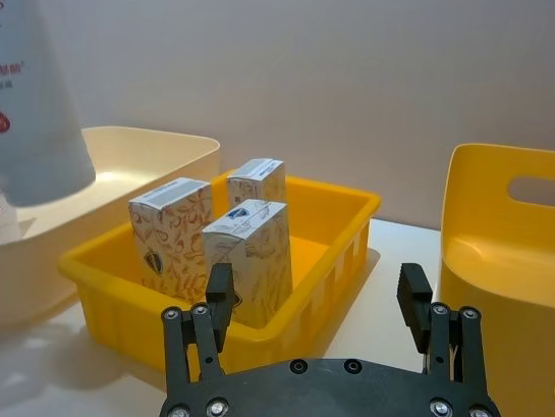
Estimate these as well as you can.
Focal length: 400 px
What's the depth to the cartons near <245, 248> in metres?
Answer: approximately 0.255 m
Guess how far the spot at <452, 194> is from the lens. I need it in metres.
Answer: approximately 0.422 m
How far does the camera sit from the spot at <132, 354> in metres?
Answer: approximately 0.298 m
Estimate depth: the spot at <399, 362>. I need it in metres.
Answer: approximately 0.304 m
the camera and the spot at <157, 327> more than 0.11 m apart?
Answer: yes
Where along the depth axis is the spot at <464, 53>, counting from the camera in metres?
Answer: approximately 0.408 m
